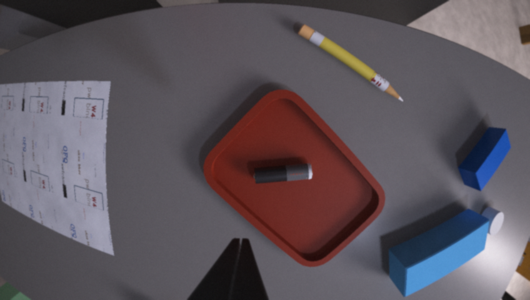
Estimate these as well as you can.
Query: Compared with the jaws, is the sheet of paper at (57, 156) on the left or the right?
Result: left
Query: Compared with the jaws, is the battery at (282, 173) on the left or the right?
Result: right
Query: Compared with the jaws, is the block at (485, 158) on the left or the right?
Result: right
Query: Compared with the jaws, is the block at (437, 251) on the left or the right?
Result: right
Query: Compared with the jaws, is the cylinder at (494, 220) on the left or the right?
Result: right
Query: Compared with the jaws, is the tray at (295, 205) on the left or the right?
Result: right
